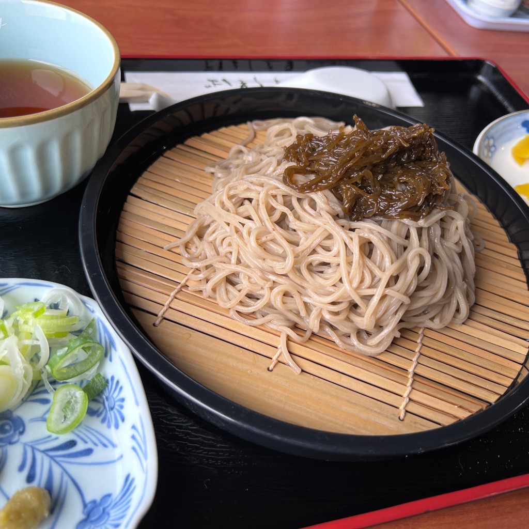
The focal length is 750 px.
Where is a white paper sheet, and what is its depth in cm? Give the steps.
Position in the image: (249, 80)
Edges: (125, 80), (415, 88)
Span in the image = sqrt((415 - 125)^2 + (88 - 80)^2) = 290 px
Real span ≈ 18.3 cm
Distance = focal length * real span / span in the image = 750 * 18.3 / 290 = 47.3 cm
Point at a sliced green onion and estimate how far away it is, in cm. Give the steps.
Position in the image: (76, 356)
Edges: (53, 377), (94, 327)
Span in the image = sqrt((94 - 53)^2 + (377 - 327)^2) = 65 px
Real span ≈ 2.5 cm
Distance = focal length * real span / span in the image = 750 * 2.5 / 65 = 28.8 cm
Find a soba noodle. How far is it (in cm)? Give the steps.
Position in the image: (323, 255)
Edges: (196, 217), (473, 299)
Span in the image = sqrt((473 - 196)^2 + (299 - 217)^2) = 289 px
Real span ≈ 13.3 cm
Distance = focal length * real span / span in the image = 750 * 13.3 / 289 = 34.5 cm
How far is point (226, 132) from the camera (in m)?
0.42
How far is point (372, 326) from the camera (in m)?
0.33
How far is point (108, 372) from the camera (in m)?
0.29
